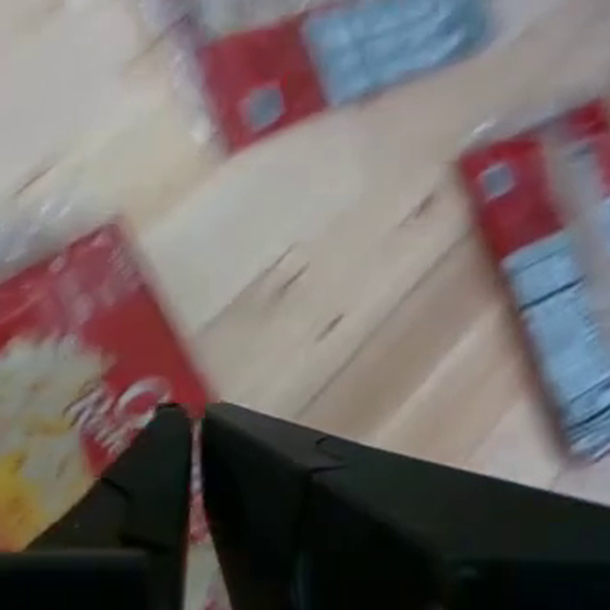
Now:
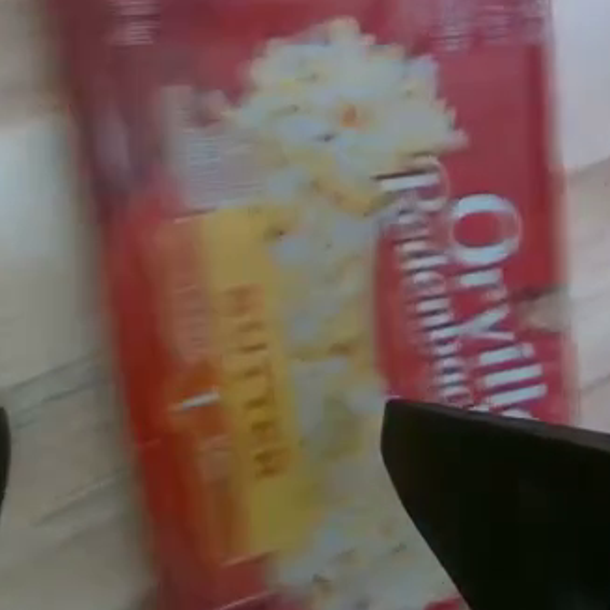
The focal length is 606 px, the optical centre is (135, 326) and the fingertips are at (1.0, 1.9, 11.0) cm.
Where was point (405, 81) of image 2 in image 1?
[61, 352]
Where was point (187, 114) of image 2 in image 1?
out of view
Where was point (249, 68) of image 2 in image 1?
out of view
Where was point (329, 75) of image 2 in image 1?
[15, 373]
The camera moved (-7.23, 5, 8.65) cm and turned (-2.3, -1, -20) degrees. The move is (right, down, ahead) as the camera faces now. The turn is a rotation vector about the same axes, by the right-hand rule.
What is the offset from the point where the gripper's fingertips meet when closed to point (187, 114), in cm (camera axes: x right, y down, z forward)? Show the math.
Match in image 1: out of view, so can't triangulate
Depth by eye ≈ 11.2 cm
Right of the camera = (x - centre x) * depth / focal length = (187 - 135) * 11.2 / 606 = 1.0 cm
Down from the camera = (y - centre y) * depth / focal length = (114 - 326) * 11.2 / 606 = -3.9 cm
From the fingertips = (right, down, depth) - fingertips = (1.0, -3.9, 11.2) - (1.0, 1.9, 11.0) = (0.0, -5.8, 0.2) cm
Between the fingers? no
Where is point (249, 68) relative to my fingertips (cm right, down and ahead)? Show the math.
Match in image 1: out of view, so can't triangulate
Depth by eye ≈ 11.5 cm
Right of the camera = (x - centre x) * depth / focal length = (249 - 135) * 11.5 / 606 = 2.2 cm
Down from the camera = (y - centre y) * depth / focal length = (68 - 326) * 11.5 / 606 = -4.9 cm
From the fingertips = (right, down, depth) - fingertips = (2.2, -4.9, 11.5) - (1.0, 1.9, 11.0) = (1.2, -6.8, 0.5) cm
Between the fingers? no
